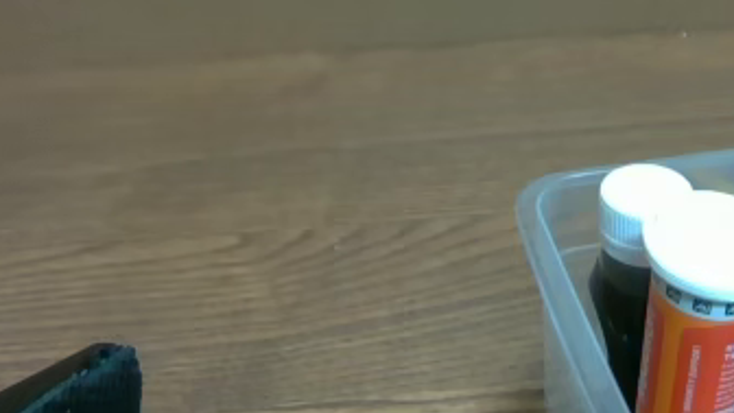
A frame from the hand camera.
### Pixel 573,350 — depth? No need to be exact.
Estimated at 191 mm.

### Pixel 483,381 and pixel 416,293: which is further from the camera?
Pixel 416,293 sits farther back.

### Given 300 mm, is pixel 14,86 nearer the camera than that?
no

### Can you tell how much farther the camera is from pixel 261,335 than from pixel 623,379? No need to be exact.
The gap is 121 mm.

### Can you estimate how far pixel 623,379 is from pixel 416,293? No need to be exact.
Just about 144 mm.

